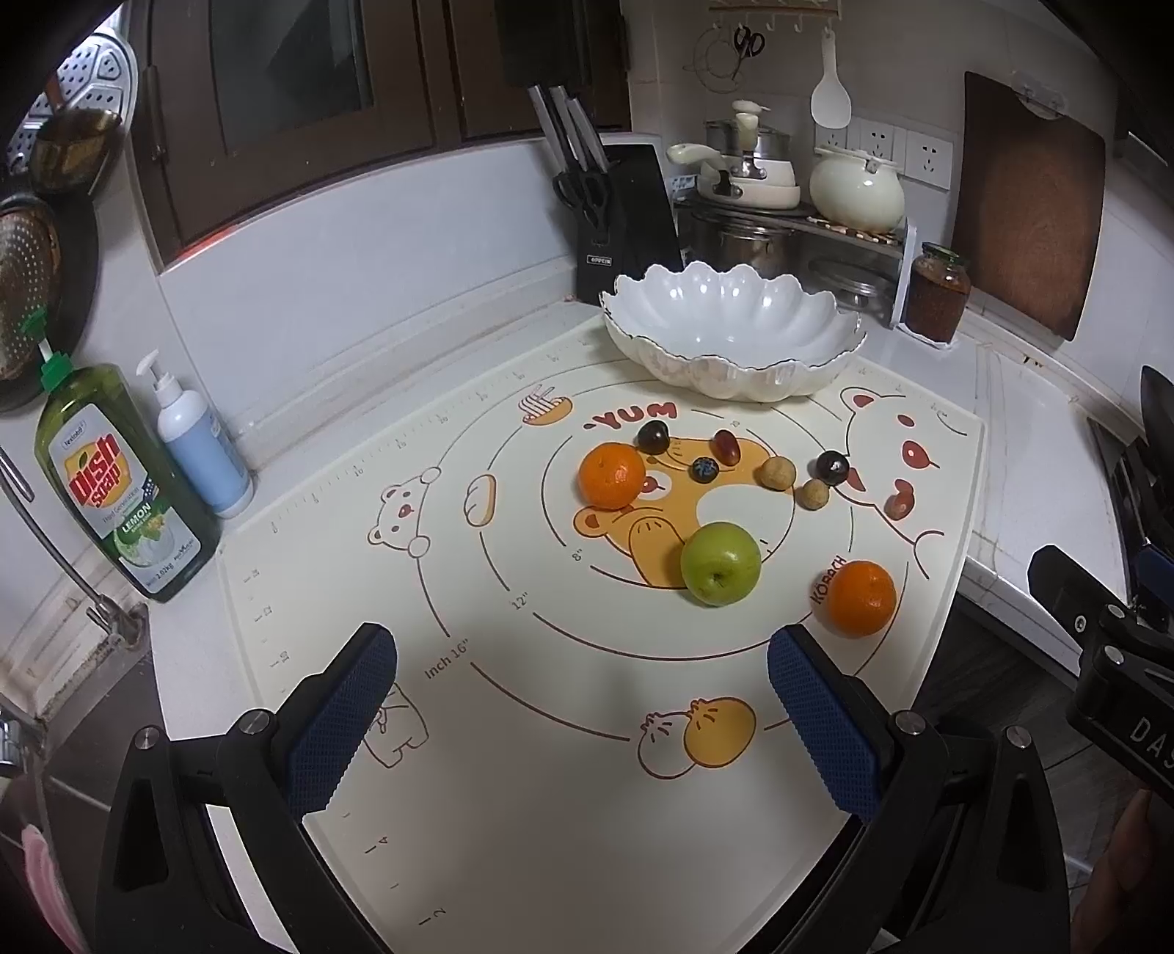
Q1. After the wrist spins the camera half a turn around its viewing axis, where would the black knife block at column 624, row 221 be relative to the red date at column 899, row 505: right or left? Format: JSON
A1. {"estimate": "right"}

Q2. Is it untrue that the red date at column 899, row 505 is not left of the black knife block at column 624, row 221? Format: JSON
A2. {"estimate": "no"}

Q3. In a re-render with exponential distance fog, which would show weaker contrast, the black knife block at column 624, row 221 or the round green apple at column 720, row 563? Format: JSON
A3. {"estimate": "the black knife block"}

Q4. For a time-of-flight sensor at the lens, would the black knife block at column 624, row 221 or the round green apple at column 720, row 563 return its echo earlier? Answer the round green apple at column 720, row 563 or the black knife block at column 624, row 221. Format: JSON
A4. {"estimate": "the round green apple"}

